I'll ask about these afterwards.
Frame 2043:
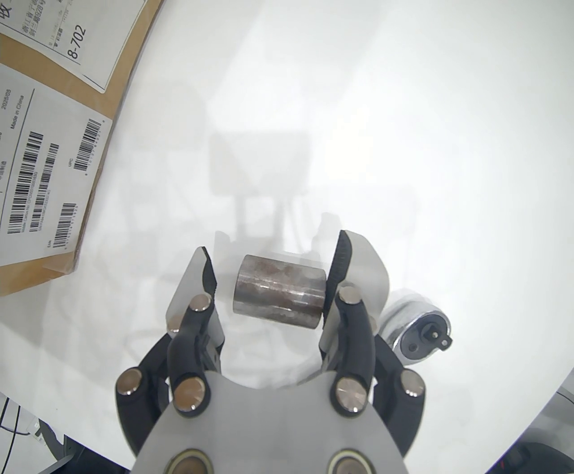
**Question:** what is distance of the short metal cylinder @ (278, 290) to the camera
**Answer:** 10.9cm

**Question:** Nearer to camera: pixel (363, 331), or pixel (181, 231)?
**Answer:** pixel (363, 331)

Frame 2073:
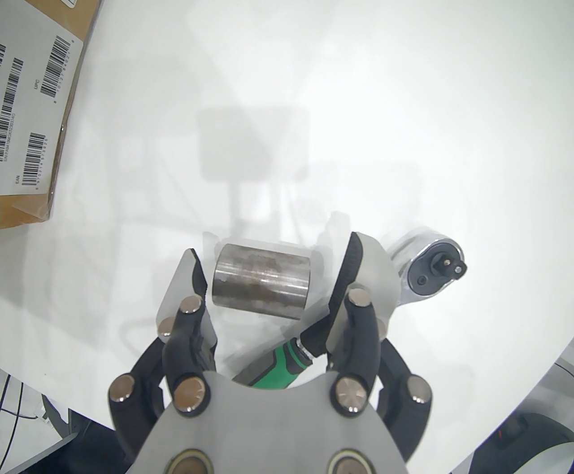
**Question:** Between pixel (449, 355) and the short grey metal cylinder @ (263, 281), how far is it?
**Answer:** 15.9cm

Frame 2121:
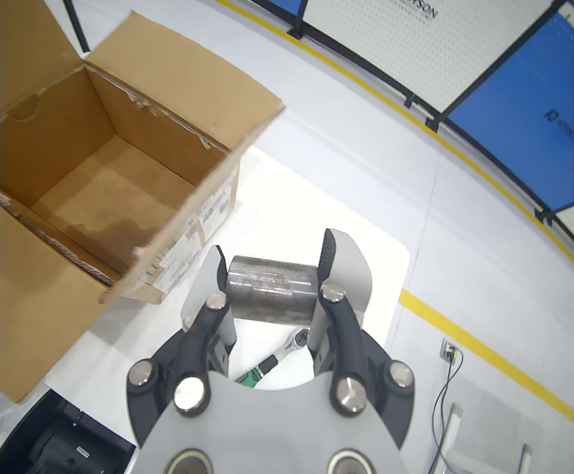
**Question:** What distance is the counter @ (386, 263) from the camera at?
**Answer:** 50.7cm

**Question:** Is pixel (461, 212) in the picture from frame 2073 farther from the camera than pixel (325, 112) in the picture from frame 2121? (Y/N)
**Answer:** N

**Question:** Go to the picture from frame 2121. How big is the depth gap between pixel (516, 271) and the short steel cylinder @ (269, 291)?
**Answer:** 143.8cm

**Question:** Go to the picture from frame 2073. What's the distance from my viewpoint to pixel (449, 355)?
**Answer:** 15.8cm

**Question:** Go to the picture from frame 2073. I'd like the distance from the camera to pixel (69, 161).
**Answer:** 13.6cm

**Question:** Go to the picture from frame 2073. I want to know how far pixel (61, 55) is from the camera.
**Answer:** 10.5cm

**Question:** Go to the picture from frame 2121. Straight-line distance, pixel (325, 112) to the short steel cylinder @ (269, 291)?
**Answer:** 180.5cm

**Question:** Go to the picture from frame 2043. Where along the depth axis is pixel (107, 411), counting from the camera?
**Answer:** 18.5cm

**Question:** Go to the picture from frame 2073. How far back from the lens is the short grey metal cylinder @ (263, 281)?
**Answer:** 11.7cm

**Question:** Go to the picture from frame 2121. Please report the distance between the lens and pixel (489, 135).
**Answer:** 172.5cm

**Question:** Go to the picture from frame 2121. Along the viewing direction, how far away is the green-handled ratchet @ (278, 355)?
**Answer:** 38.5cm

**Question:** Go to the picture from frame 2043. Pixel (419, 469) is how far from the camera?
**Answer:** 17.7cm

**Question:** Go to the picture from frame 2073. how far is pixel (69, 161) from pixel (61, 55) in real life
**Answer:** 6.3cm

